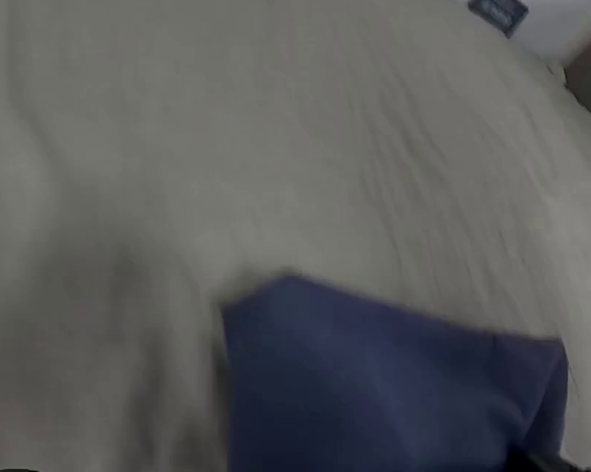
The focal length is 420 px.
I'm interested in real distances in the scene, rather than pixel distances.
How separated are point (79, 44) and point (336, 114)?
17.8cm

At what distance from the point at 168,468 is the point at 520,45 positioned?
1406mm

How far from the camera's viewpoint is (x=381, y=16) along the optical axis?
19.26 inches

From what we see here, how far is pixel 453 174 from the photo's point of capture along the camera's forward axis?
33.5cm

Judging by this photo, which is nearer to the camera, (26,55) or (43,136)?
(43,136)

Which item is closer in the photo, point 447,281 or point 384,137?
point 447,281

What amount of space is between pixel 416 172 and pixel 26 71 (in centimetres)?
26.6

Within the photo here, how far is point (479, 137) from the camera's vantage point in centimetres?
40.9

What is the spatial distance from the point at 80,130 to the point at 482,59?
656 mm

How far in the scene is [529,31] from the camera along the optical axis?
1067 mm

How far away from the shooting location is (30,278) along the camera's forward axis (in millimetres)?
136

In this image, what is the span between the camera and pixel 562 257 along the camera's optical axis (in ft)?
1.24

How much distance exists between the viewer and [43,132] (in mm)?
173

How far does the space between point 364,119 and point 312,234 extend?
0.14 m

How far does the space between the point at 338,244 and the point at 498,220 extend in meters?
0.19

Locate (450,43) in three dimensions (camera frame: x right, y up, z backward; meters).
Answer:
(0.241, 0.299, -0.581)

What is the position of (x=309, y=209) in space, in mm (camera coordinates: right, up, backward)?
(8, 15, -229)

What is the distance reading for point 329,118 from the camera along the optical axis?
287mm

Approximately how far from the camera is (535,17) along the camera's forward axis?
3.364 ft

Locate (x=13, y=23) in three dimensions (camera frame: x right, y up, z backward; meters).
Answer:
(-0.169, 0.137, -0.200)

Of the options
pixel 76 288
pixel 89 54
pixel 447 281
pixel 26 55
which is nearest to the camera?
pixel 76 288

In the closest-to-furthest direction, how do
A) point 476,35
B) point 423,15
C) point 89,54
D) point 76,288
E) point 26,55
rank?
point 76,288 → point 26,55 → point 89,54 → point 423,15 → point 476,35

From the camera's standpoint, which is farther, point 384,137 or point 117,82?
point 384,137
